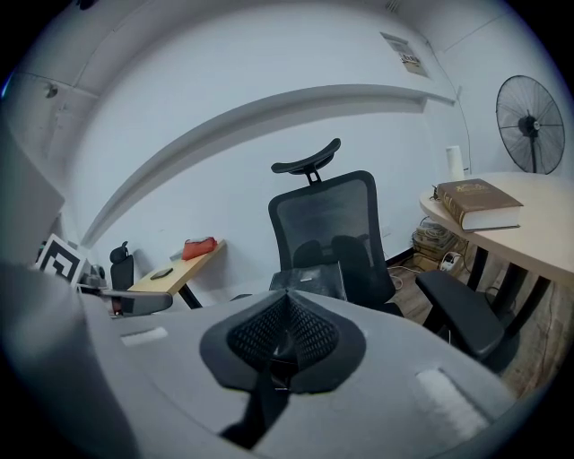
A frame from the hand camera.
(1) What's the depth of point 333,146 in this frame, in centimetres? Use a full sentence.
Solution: Point 333,146 appears at a camera distance of 50.9 centimetres.
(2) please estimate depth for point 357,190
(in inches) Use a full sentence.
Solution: The estimated depth of point 357,190 from the camera is 21.2 inches.
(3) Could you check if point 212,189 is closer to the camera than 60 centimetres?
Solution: No
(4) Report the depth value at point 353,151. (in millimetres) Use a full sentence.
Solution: From where the picture was taken, point 353,151 is about 801 millimetres away.
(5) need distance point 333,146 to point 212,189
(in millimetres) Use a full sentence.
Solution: The vector from point 333,146 to point 212,189 has a length of 775 millimetres.
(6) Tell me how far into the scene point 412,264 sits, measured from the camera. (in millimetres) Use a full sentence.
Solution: The depth of point 412,264 is 930 millimetres.
